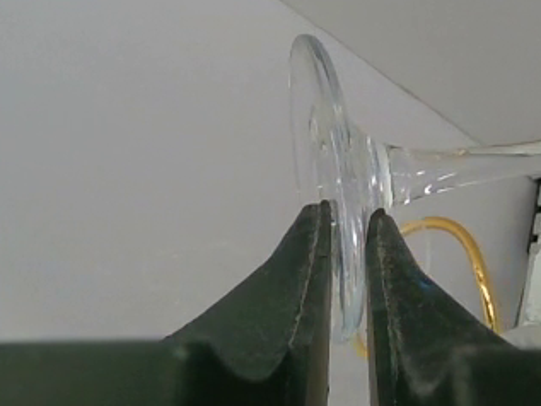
1. Need depth of the spot at (499, 226) from the camera.
Around 23.6 inches.
2. which of the spot at (323, 34) and the spot at (45, 307) does the camera see from farther away
The spot at (323, 34) is the more distant one.
3. Say the depth of the spot at (120, 226).
Close to 16.0 inches.
4. i need the depth for the spot at (176, 41)
The camera is 17.0 inches from the spot at (176, 41).
5. how far away is the spot at (176, 41) from the spot at (45, 307)
6.9 inches
6. Can you tell how far the spot at (183, 5) is from the camera?
Around 17.1 inches.
7. Give the depth of the spot at (130, 234) relative to the camera.
I'd say 16.2 inches.
8. dist the spot at (499, 226) to the spot at (323, 34)?
Estimated: 9.8 inches.
